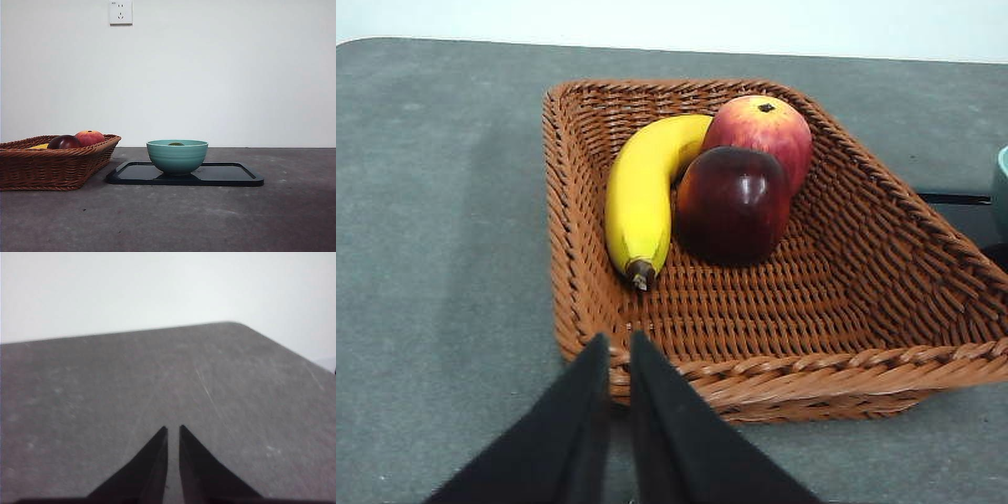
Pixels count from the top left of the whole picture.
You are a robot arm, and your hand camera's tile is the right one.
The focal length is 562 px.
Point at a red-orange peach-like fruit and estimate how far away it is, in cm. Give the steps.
Location: (760, 129)
Opposite edges: (718, 112), (810, 162)
Size in pixels = √((810 - 718)² + (162 - 112)²) = 105 px
Physical size ≈ 6.4 cm
Depth = focal length × physical size / size in pixels = 562 × 6.4 / 105 = 34.3 cm
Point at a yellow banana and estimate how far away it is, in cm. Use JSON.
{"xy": [645, 195], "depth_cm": 31.4}
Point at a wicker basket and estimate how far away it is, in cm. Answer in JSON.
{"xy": [834, 288], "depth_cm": 31.2}
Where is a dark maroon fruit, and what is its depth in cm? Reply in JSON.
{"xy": [731, 204], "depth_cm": 29.5}
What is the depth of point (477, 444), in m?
0.23
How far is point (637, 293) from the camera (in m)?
0.30
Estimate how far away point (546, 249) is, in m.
0.34
